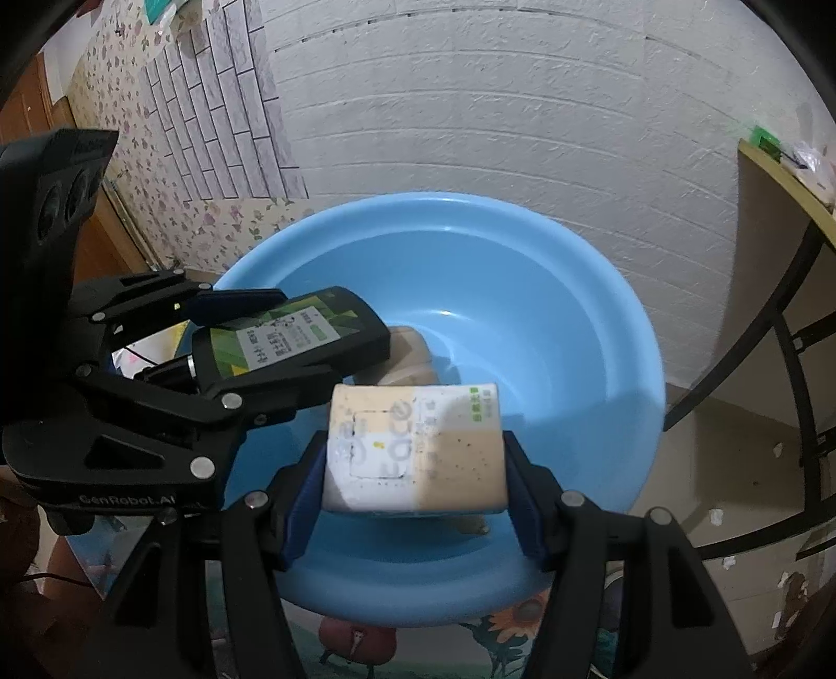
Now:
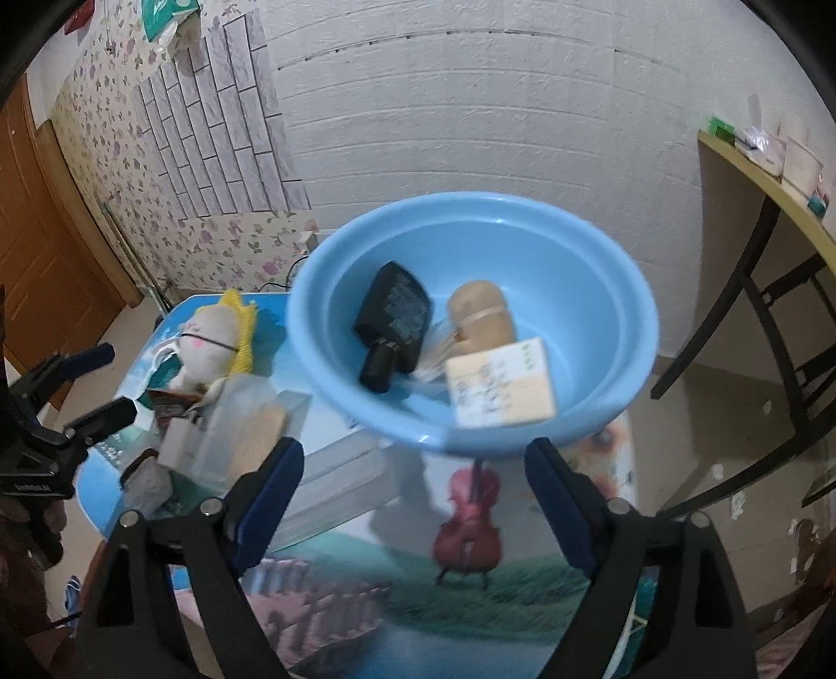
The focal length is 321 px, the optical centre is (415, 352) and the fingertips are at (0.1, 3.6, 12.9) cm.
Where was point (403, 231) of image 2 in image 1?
[351, 239]
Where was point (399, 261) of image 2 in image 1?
[346, 274]
